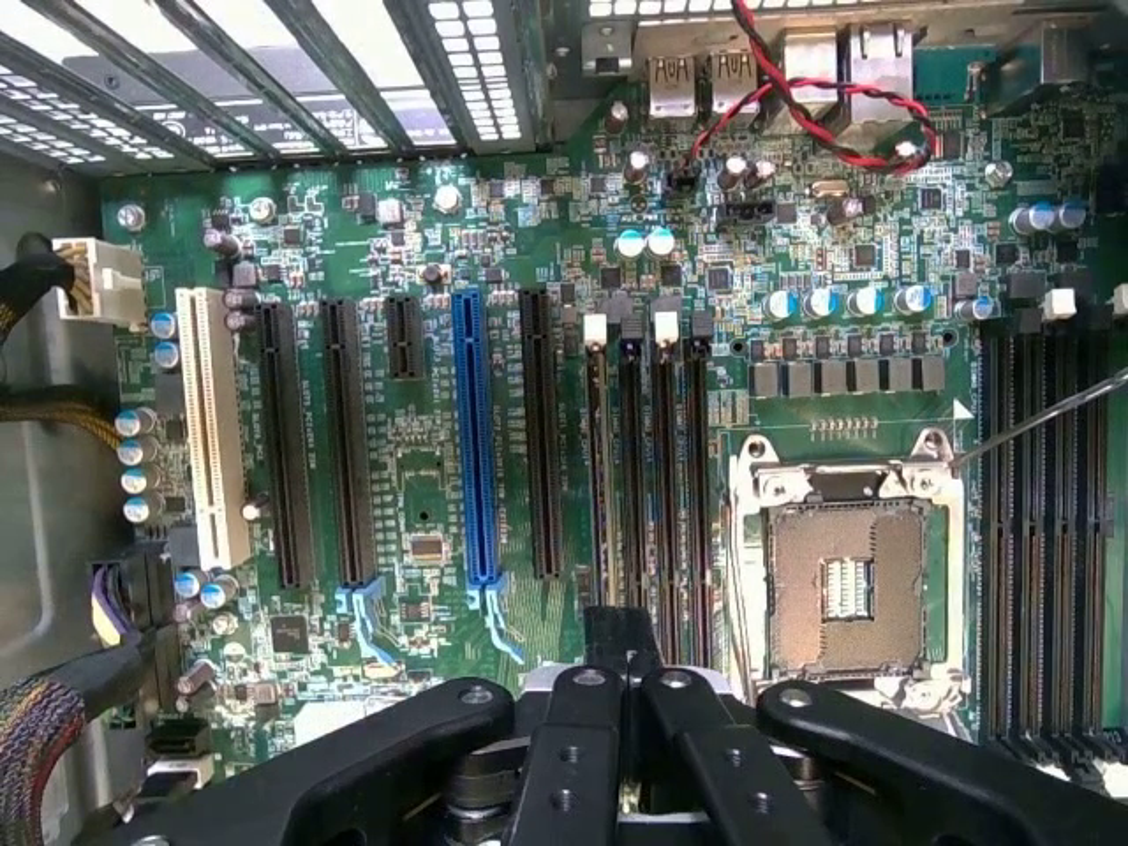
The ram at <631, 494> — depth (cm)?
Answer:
22.1cm
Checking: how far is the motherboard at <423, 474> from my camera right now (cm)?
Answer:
22.4cm
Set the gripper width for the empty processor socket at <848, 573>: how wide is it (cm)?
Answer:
4.9cm
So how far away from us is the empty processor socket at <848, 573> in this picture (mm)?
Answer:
223mm
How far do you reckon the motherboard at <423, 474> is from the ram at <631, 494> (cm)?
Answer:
6.7cm
